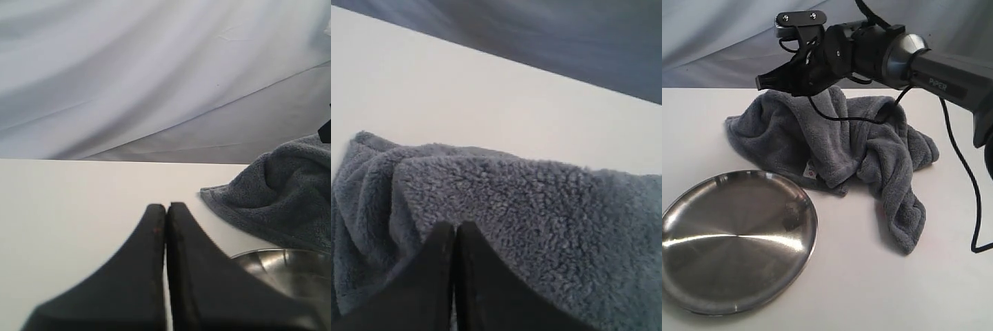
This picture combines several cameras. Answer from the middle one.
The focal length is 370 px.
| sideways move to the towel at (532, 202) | 1.2 inches right |
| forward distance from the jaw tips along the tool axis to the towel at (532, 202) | 1.2 inches |
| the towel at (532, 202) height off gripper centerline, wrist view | 0.3 inches up |
